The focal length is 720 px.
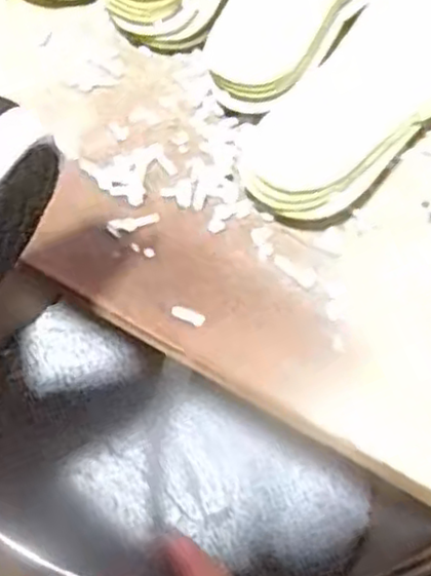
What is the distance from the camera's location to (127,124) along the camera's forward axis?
0.514 meters

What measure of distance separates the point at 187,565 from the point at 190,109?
33.3 cm

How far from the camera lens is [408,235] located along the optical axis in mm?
492

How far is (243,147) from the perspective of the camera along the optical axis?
0.505 meters

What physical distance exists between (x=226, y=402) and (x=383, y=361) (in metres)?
0.507

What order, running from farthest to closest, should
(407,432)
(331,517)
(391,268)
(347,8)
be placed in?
(331,517) → (347,8) → (391,268) → (407,432)

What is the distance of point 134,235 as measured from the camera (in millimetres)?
467

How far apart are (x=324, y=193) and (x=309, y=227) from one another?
0.097 feet

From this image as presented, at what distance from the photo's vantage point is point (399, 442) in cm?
41.7

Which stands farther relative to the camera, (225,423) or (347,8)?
(225,423)

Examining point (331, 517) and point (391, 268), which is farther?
point (331, 517)

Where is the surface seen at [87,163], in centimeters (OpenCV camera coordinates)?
(-8.7, -8.2, 48.9)

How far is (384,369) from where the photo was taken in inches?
17.35

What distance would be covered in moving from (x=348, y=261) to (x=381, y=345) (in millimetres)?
62

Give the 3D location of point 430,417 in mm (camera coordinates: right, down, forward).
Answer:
(126, 77, 427)

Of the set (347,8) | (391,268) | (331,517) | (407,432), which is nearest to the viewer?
(407,432)

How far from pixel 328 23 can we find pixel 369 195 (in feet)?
0.419

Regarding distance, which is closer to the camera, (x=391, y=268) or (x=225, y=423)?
(x=391, y=268)

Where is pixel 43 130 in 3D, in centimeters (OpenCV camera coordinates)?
(-7.0, -6.3, 29.4)

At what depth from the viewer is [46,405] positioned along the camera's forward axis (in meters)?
0.898

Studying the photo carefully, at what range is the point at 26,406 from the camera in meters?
0.888

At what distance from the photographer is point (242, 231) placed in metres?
0.479

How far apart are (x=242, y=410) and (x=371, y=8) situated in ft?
1.723
